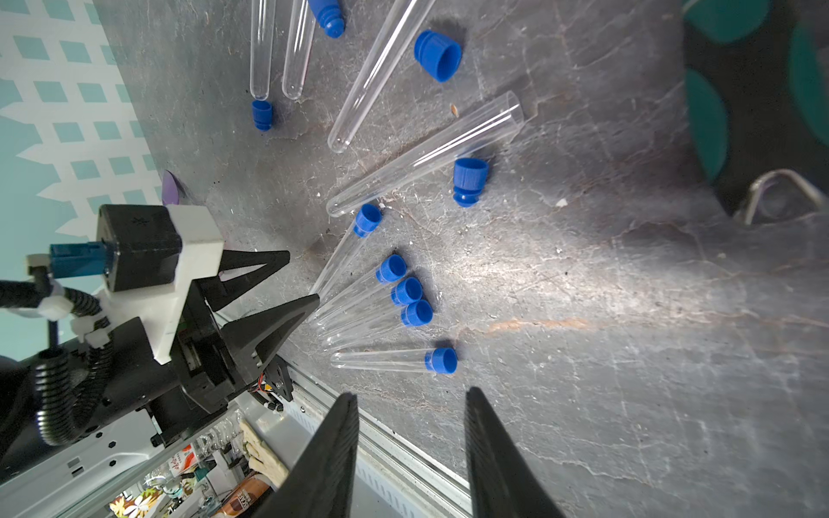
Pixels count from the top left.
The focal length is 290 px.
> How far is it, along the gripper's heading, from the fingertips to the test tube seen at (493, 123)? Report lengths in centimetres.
8.4 centimetres.
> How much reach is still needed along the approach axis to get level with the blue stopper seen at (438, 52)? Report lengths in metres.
0.088 metres.
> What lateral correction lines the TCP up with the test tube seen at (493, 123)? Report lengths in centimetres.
Right: 3.9 centimetres.
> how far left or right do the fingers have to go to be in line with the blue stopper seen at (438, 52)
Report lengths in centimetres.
Right: 1.2 centimetres.
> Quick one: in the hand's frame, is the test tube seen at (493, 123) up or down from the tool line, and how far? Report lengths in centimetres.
Up: 7.7 centimetres.
